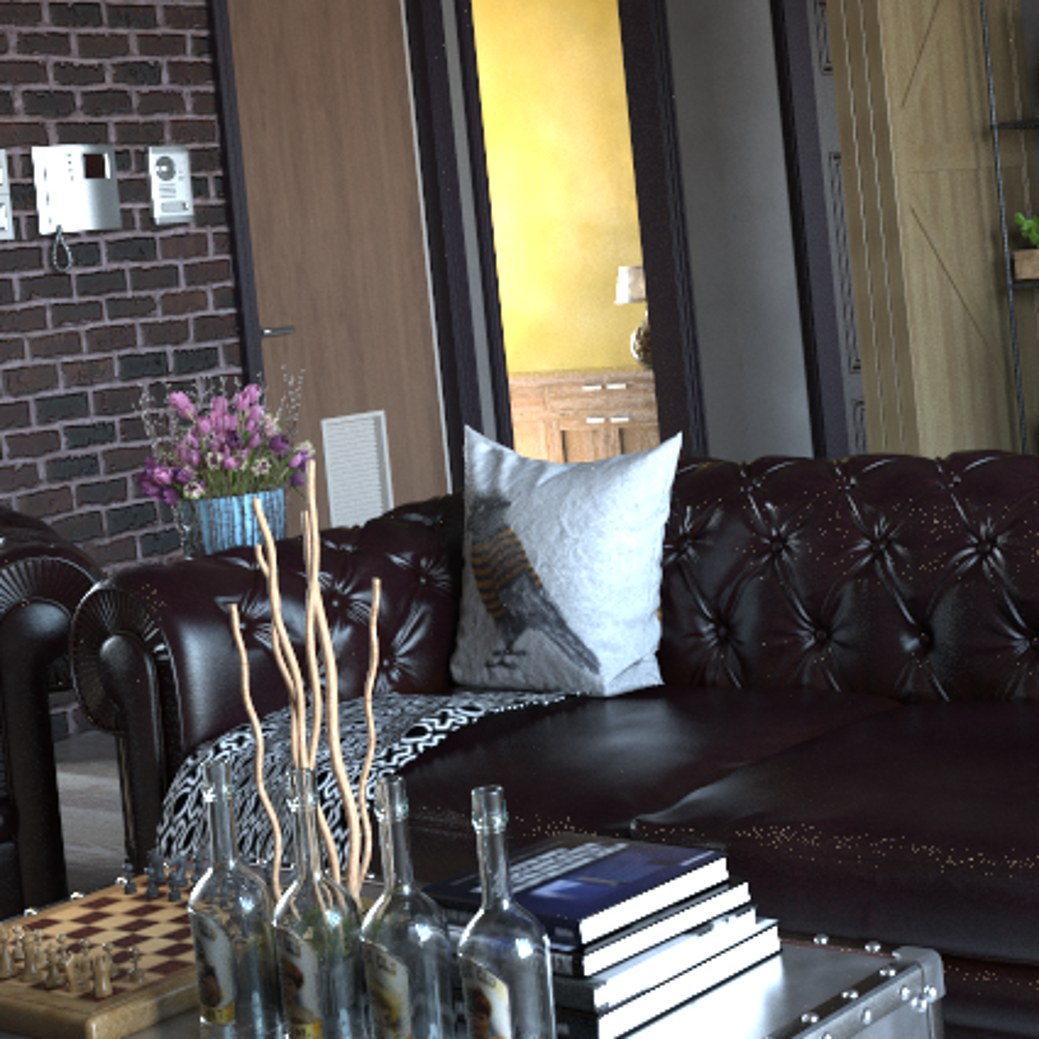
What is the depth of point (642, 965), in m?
2.329
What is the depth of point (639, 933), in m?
2.338
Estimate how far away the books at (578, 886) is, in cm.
235.1
